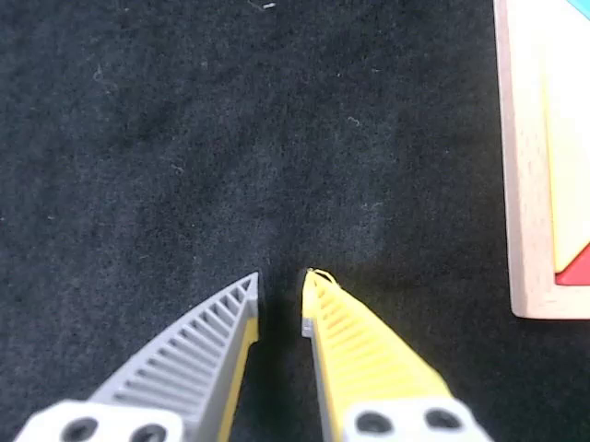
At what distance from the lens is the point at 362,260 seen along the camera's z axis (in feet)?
0.45

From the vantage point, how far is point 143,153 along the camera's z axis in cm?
14.2

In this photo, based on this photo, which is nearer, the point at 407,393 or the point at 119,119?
the point at 407,393

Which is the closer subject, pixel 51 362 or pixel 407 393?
pixel 407 393

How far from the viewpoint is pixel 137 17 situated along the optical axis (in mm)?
147

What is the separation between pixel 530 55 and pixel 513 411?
113 millimetres

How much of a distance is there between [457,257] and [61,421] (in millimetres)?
116

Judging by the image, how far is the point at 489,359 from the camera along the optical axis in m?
0.13

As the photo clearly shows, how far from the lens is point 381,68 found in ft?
0.47

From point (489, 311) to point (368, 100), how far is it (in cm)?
7.9

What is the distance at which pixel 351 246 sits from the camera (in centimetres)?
13.7

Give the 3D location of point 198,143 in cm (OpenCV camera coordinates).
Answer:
(-2.9, -2.4, 14.2)

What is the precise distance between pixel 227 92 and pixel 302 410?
4.20 inches

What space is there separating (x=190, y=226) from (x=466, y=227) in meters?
0.09

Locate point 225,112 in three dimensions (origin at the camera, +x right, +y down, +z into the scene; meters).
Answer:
(-0.020, -0.035, 0.143)

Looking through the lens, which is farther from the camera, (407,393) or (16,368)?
(16,368)

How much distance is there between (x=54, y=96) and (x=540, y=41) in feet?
0.53

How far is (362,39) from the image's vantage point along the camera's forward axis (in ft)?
0.47

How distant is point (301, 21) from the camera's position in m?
0.15

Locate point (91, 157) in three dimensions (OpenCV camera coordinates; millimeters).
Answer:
(-65, -20, 142)

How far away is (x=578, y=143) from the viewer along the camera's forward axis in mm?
132
